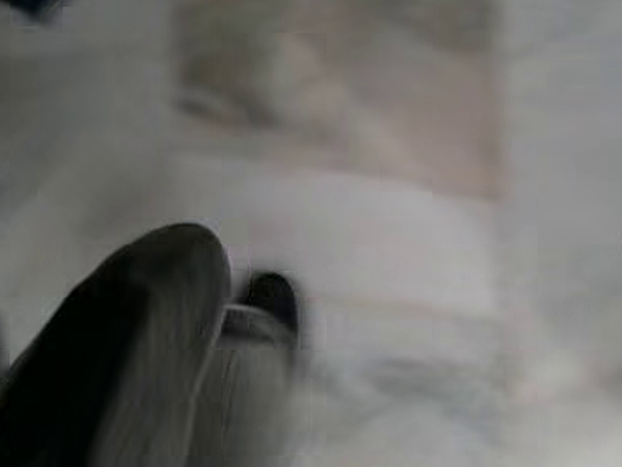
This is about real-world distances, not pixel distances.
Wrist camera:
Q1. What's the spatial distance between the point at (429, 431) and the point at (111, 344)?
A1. About 589 mm

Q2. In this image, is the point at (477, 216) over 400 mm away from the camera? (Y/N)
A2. Y

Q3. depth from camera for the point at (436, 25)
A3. About 603 mm

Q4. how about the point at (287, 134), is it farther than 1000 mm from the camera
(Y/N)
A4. N

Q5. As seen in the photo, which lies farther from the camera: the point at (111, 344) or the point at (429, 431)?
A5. The point at (429, 431)

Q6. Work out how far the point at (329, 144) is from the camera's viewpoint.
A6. About 602 mm

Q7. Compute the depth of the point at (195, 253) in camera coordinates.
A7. About 91 mm

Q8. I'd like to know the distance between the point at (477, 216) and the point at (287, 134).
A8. About 189 mm

